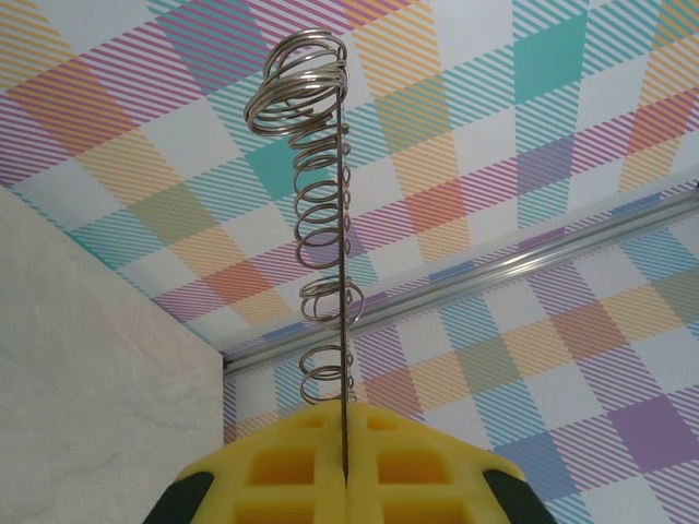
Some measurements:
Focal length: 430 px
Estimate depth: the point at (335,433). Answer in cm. 7.7
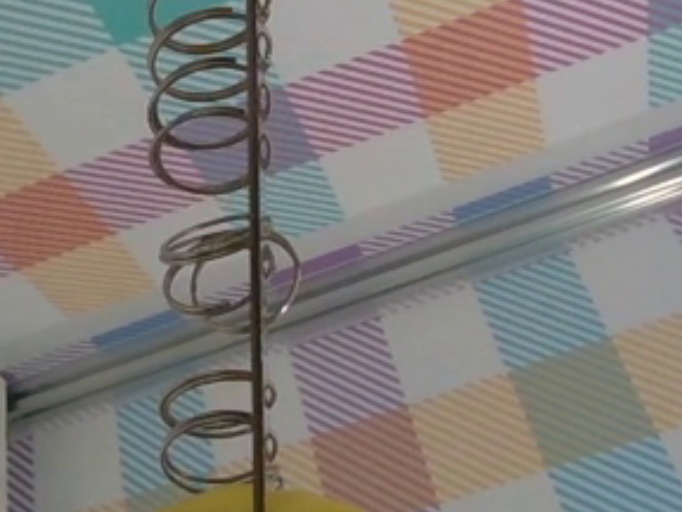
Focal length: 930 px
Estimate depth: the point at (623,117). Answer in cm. 78.4
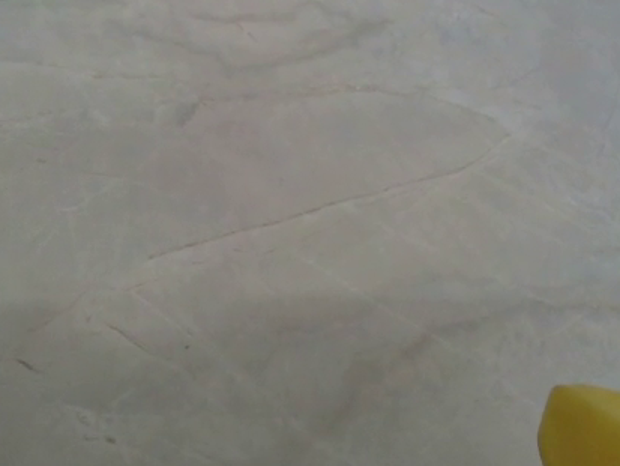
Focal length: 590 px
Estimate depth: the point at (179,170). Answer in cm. 17.1
